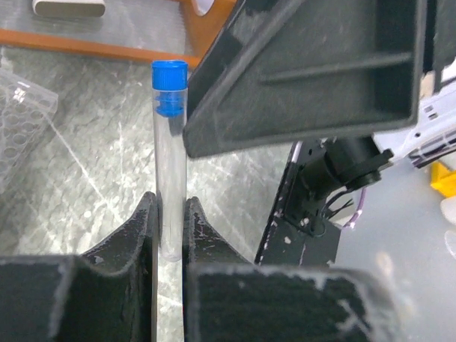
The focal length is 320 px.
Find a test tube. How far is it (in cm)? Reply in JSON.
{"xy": [169, 69], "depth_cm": 10.9}
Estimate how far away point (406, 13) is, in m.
0.103
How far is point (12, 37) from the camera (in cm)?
42.7
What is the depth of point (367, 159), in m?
0.435
